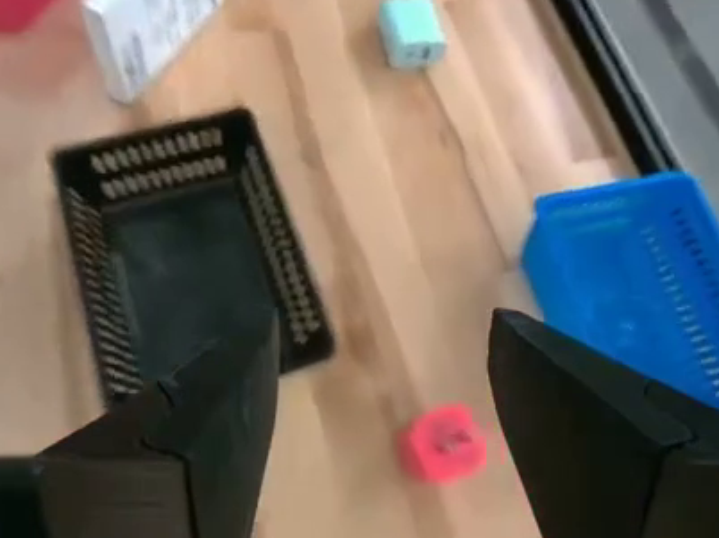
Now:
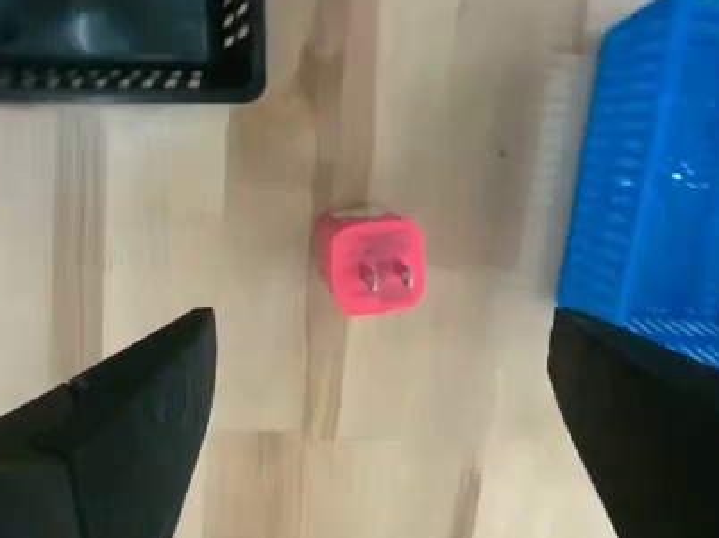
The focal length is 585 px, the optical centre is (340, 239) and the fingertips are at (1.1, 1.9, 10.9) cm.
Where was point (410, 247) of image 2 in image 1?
[462, 421]
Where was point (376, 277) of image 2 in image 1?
[449, 447]
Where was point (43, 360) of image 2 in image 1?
out of view
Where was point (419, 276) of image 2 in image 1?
[477, 436]
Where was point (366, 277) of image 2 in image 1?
[443, 451]
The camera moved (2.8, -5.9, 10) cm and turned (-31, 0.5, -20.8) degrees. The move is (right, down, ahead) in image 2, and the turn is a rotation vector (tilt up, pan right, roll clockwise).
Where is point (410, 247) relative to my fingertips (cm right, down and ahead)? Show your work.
In image 1: (462, 421)
Lens distortion: small
Without the rotation = (462, 421) rotated by (31, -0.5, 20.8) degrees = (439, 133)
Disparity in y = 133 - 247 = -114 px
Pixels from centre = 133 - 239 = -106 px
Depth = (focal length × move down - pixels from centre × move ahead) / disparity = (585 × (-5.9) - (-106) × 10) / (-114) = (-3451.5 - (-1060)) / (-114) = -2391.5 / (-114) = 21.0 cm
Right of the camera = (x - centre x) × depth / focal length = (410 - 340) × 21.0 / 585 = 2.5 cm
Down from the camera = (y - centre y) × depth / focal length = (247 - 239) × 21.0 / 585 = 0.3 cm
From the fingertips = (right, down, depth) - fingertips = (2.5, 0.3, 21.0) - (1.1, 1.9, 10.9) = (1.4, -1.6, 10.1) cm
Between the fingers? no
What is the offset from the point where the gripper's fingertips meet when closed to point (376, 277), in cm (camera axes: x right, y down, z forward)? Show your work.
In image 1: (449, 447)
Lens distortion: small
Without the rotation = (449, 447) rotated by (31, -0.5, 20.8) degrees = (418, 150)
Disparity in y = 150 - 277 = -127 px
Pixels from centre = 150 - 239 = -89 px
Depth = (focal length × move down - pixels from centre × move ahead) / disparity = (585 × (-5.9) - (-89) × 10) / (-127) = (-3451.5 - (-890)) / (-127) = -2561.5 / (-127) = 20.2 cm
Right of the camera = (x - centre x) × depth / focal length = (376 - 340) × 20.2 / 585 = 1.2 cm
Down from the camera = (y - centre y) × depth / focal length = (277 - 239) × 20.2 / 585 = 1.3 cm
From the fingertips = (right, down, depth) - fingertips = (1.2, 1.3, 20.2) - (1.1, 1.9, 10.9) = (0.1, -0.6, 9.3) cm
Between the fingers? no
